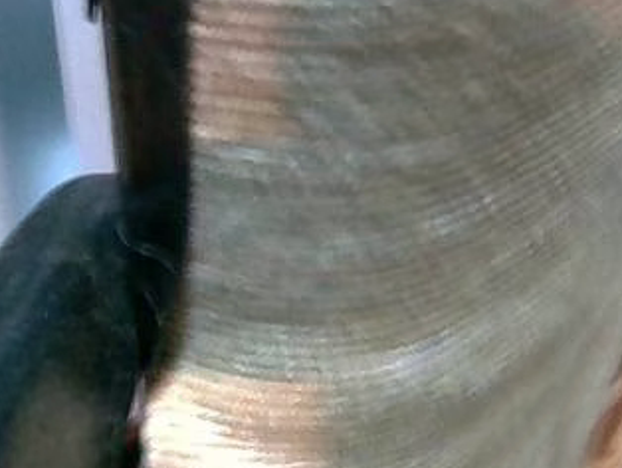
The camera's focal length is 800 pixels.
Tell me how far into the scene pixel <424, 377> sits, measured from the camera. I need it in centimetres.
I'd say 9.9 centimetres.
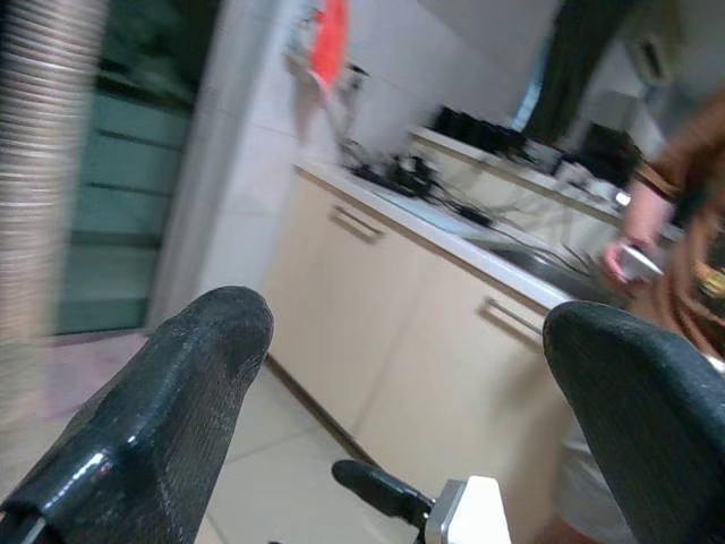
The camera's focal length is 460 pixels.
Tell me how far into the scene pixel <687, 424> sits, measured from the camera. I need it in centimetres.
I'd say 6.2 centimetres.
